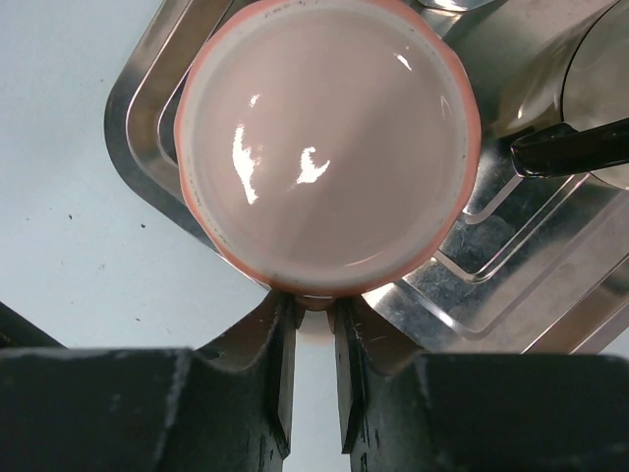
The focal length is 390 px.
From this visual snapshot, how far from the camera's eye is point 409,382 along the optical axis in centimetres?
3.8

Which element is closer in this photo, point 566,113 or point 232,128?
point 232,128

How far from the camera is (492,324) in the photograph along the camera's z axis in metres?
0.197

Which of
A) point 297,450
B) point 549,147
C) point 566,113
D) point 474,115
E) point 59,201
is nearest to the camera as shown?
point 474,115

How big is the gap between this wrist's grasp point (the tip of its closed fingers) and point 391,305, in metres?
0.065

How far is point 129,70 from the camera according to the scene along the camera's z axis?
0.175 metres

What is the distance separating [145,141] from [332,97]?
122 mm

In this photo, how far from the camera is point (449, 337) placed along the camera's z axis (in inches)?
7.88

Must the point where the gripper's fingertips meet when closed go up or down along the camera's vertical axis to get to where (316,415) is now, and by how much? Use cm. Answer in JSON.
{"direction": "down", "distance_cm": 8.5}

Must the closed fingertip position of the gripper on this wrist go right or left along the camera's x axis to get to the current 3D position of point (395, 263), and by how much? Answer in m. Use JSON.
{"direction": "right", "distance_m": 0.022}

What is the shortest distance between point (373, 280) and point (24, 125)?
0.199 meters

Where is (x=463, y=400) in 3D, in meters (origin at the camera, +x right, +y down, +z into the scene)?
(0.012, 0.013, 0.032)

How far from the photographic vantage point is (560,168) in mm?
133

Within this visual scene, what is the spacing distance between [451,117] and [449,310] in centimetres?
12.5

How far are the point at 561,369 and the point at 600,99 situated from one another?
0.153 metres

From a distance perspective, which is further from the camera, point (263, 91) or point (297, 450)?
point (297, 450)

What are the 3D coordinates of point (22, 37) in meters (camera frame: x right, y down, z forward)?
(-0.143, -0.097, 0.183)

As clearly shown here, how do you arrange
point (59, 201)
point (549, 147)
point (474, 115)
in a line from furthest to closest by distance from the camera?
point (59, 201) → point (549, 147) → point (474, 115)

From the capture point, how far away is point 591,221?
18.2 cm

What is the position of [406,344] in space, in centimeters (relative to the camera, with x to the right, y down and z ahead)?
(1.9, 2.3, 8.2)

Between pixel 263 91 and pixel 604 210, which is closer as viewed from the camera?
pixel 263 91

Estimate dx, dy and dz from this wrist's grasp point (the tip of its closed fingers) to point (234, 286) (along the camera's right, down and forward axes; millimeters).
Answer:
(-44, 9, 56)

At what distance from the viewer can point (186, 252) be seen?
20.3 centimetres

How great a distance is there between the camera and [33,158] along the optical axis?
197 mm

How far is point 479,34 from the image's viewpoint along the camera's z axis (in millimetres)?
168

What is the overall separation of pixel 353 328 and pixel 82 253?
181 mm

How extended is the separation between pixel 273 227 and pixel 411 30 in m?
0.061
